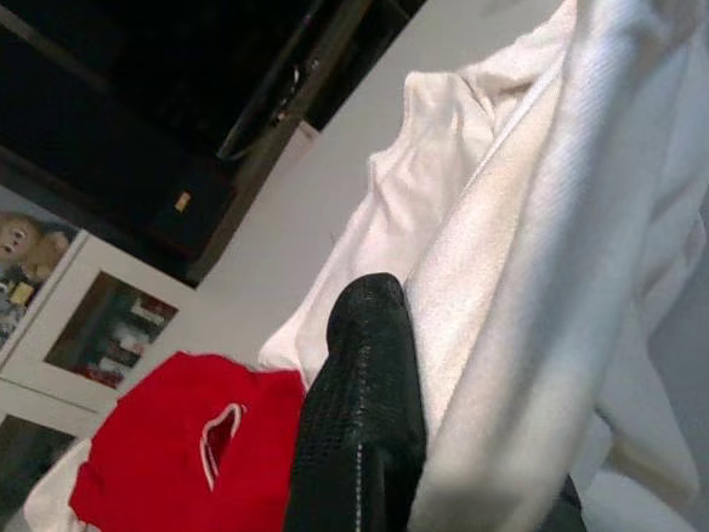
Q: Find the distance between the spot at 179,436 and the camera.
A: That's 20 in.
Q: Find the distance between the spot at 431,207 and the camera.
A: That's 16 in.
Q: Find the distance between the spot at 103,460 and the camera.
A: That's 23 in.
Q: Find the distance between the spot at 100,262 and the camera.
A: That's 45 in.
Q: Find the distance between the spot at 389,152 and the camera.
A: That's 20 in.
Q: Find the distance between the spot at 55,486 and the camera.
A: That's 27 in.
